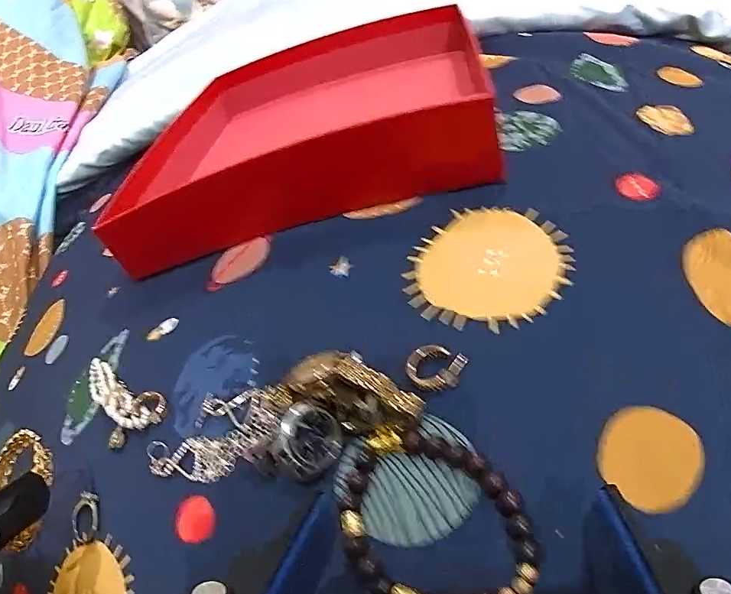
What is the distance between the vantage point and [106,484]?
0.633 feet

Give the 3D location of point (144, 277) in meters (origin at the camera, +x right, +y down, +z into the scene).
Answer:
(-0.149, -0.018, 0.295)

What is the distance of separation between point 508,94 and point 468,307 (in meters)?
0.200

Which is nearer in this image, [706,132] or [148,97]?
[706,132]

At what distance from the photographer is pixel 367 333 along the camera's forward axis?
0.195 m

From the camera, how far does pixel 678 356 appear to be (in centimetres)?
14.0

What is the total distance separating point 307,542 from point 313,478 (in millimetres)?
68

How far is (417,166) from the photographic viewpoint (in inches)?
9.00

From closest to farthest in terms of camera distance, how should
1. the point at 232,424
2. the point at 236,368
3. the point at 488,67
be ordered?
the point at 232,424, the point at 236,368, the point at 488,67

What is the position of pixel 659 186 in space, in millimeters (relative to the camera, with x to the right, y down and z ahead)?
(141, -61, 199)

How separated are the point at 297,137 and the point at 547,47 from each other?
0.725 ft

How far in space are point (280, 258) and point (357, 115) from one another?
15.5cm

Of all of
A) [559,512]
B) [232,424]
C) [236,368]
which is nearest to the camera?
[559,512]

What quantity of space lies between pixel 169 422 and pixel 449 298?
138 millimetres

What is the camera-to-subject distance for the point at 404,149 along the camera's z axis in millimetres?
222

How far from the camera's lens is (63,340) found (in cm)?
29.4

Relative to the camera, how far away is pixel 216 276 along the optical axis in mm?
261

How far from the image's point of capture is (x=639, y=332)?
151 mm

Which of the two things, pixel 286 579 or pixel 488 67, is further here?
pixel 488 67

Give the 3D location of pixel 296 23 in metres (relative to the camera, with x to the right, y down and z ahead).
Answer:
(-0.106, -0.359, 0.543)

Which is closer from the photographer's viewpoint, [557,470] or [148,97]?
[557,470]

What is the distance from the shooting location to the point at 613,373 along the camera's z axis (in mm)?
145

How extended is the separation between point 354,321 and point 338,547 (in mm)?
94
